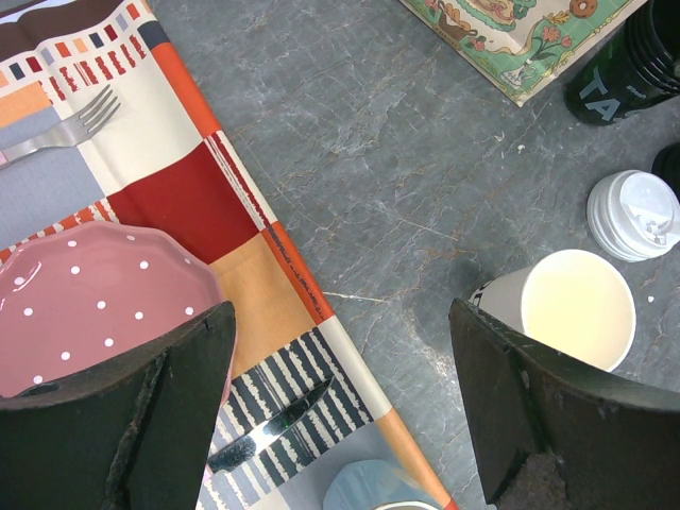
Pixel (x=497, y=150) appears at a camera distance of 42cm.
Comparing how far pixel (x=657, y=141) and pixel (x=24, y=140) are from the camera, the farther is pixel (x=657, y=141).
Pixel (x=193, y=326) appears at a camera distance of 11cm.
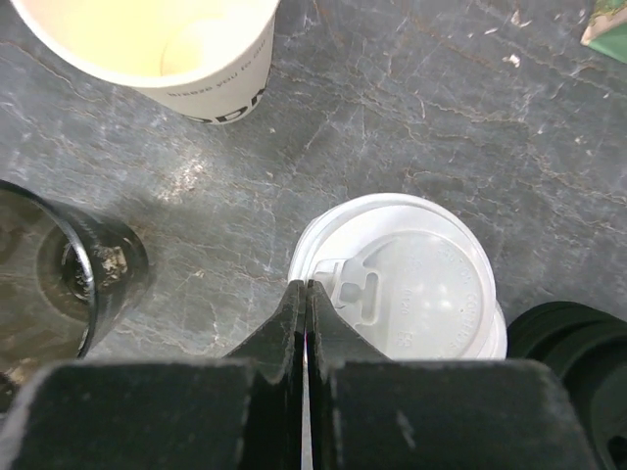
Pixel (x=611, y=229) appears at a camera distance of 24cm.
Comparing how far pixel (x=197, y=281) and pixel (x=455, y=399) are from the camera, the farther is pixel (x=197, y=281).
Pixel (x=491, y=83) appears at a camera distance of 24cm.
